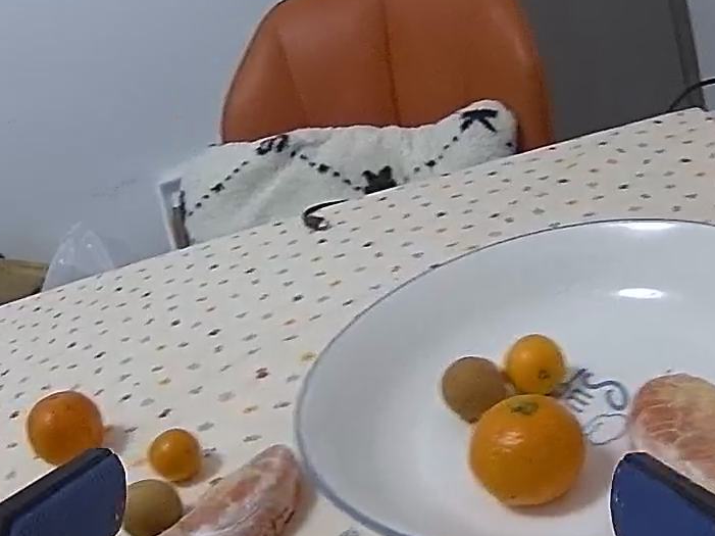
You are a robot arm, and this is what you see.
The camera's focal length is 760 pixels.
Query: If the orange at column 526, row 453 and the brown round fruit at column 152, row 508 traded places in a tray, with the brown round fruit at column 152, row 508 moving to where the orange at column 526, row 453 is, which way in the image would the brown round fruit at column 152, row 508 move, right or left?
Result: Right.
Query: If the goal is to get the white plate at column 640, row 301 nearer the photo's vertical midline, should I tap its left or right side?
Result: Right.
Query: In the picture, is moving to the orange at column 526, row 453 from the centre a move towards or away from the left edge?
Result: Away from.
